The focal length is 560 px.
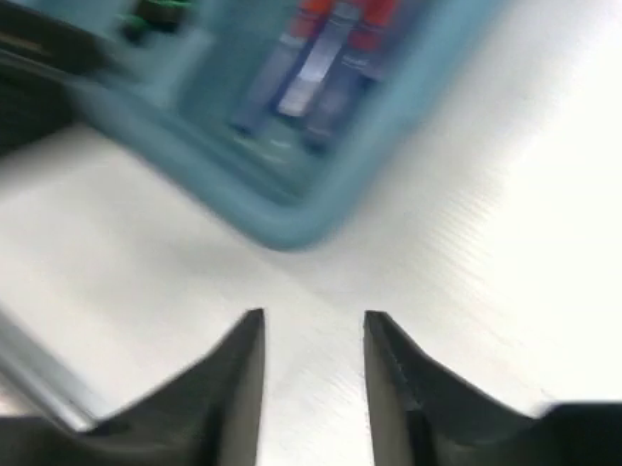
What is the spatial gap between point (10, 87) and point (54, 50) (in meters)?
0.020

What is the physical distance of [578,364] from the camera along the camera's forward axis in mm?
306

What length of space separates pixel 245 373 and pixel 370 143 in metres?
0.150

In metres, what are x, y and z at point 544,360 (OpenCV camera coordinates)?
(0.132, 0.072, 0.310)

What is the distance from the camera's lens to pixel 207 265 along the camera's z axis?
1.174 ft

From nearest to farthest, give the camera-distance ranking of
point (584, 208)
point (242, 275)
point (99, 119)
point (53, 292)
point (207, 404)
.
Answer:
1. point (207, 404)
2. point (99, 119)
3. point (584, 208)
4. point (242, 275)
5. point (53, 292)

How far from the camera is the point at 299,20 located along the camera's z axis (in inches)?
13.18

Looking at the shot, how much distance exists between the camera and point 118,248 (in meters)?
0.372

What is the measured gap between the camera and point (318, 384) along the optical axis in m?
0.336

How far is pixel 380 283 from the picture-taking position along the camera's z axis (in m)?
0.334

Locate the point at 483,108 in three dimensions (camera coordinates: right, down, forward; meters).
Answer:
(0.103, -0.074, 0.330)

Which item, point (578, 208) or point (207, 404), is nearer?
point (207, 404)

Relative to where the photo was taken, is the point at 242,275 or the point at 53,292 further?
the point at 53,292

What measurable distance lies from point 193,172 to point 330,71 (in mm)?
117

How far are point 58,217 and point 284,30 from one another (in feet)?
0.650

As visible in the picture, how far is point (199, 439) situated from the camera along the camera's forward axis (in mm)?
77

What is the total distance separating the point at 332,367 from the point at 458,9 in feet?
0.683

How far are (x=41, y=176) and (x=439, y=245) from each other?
0.902 feet

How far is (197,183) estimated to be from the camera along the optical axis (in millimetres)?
265

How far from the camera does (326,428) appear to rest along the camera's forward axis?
1.092 ft

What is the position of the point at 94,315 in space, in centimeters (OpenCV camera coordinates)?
(-14.4, 5.5, 37.2)

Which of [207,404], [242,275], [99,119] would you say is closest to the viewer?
[207,404]

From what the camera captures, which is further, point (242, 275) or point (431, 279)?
point (242, 275)
